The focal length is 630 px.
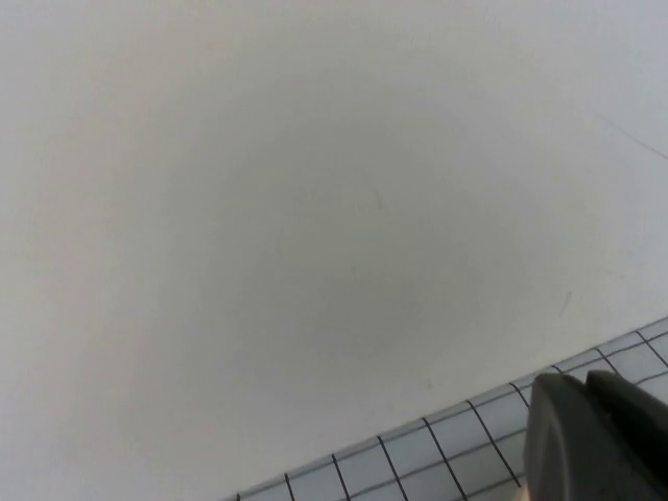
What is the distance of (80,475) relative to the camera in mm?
502

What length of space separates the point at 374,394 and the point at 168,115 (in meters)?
0.32

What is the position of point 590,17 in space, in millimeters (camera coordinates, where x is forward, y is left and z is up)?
(416, -169, 161)

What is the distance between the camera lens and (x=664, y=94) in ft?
1.58

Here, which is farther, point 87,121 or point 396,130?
point 396,130

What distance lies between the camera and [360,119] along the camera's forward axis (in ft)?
1.30

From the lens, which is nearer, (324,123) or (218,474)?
(324,123)

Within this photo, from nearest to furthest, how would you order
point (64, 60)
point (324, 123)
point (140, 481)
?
point (64, 60) < point (324, 123) < point (140, 481)

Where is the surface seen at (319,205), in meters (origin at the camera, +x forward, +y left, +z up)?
(0.425, 0.007, 0.040)

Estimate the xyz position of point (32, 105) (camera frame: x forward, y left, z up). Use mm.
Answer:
(325, 151, 81)

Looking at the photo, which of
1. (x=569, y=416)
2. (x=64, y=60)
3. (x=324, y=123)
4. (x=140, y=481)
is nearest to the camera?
(x=569, y=416)

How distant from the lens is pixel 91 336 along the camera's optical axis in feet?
1.40

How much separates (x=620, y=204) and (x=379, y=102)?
260 millimetres

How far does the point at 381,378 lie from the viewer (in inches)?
22.13

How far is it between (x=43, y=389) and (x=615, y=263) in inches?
19.17

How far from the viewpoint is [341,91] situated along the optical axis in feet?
1.25

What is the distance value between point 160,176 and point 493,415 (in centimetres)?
39.6

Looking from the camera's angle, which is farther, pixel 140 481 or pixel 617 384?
pixel 140 481

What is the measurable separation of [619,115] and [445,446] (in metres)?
0.32

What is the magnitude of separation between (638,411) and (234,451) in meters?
0.50

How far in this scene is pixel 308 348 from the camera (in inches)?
19.88

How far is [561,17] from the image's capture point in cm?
40.8

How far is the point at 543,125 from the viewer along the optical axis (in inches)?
17.96
